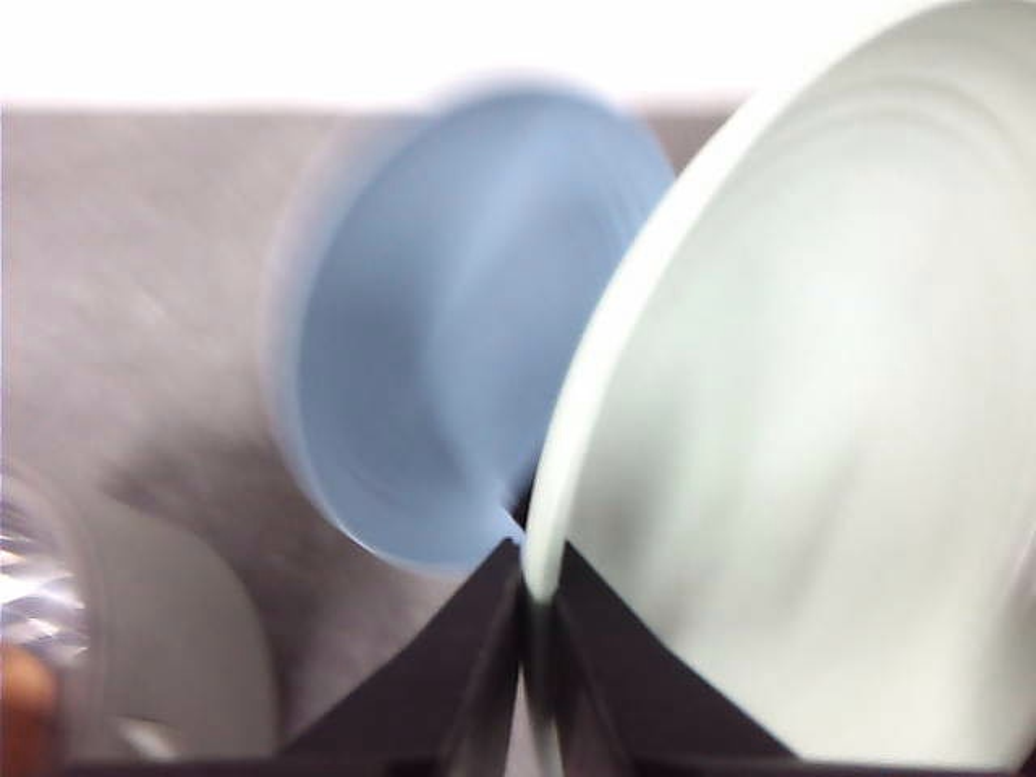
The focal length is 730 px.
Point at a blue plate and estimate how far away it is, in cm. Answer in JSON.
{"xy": [433, 314], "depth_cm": 29.3}
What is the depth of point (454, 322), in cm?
30.1
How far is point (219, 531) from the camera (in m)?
0.422
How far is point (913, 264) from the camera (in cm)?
14.4
